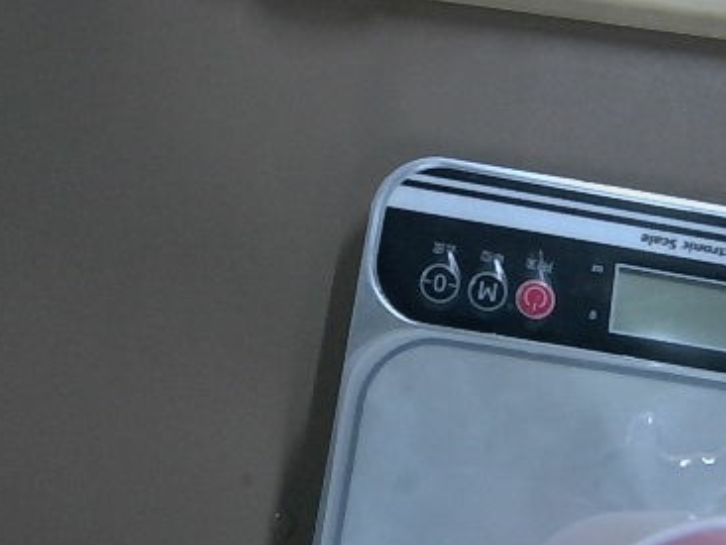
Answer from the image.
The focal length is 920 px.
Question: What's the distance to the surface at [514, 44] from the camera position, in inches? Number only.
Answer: 12.0

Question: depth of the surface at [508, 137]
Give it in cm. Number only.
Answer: 30.0

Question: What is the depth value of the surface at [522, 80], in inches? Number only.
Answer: 11.9

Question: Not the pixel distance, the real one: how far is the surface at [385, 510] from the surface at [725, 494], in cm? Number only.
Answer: 9.3

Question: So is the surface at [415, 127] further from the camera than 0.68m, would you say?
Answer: No.

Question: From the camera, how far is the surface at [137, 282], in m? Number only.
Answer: 0.292

